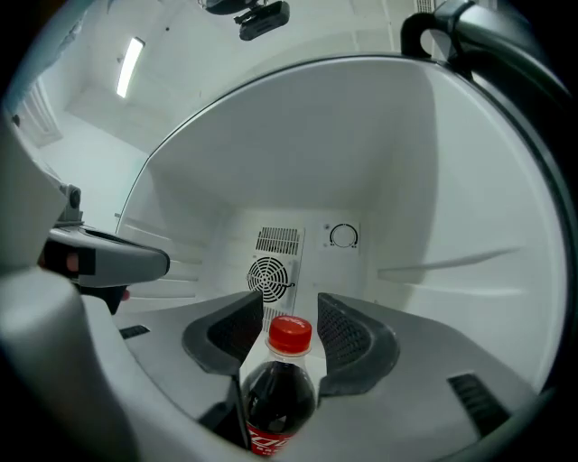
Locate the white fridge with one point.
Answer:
(433, 208)

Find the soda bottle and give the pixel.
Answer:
(279, 392)

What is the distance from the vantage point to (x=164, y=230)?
262 mm

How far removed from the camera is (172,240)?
0.931ft

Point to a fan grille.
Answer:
[272,274]
